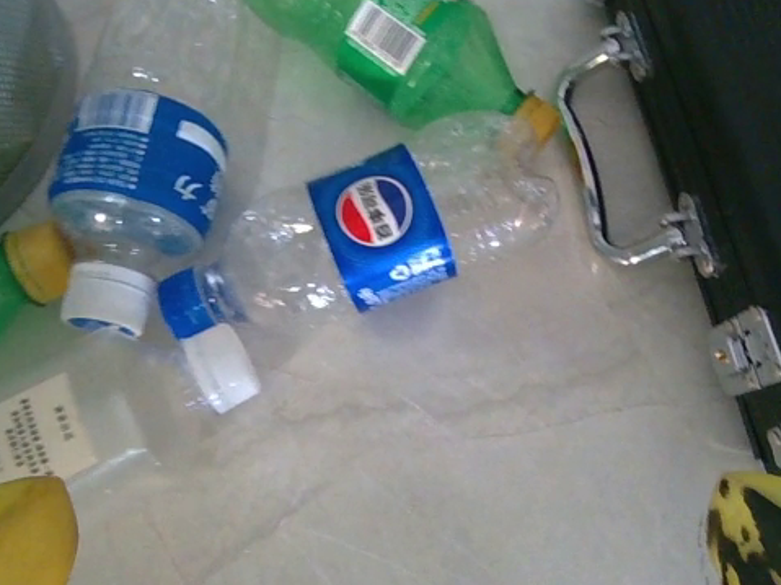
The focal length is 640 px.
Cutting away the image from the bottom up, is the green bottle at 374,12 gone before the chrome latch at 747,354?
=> no
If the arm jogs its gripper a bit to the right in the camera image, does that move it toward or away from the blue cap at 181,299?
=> away from
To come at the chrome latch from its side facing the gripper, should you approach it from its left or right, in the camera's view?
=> left
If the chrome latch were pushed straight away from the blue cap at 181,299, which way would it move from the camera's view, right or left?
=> right
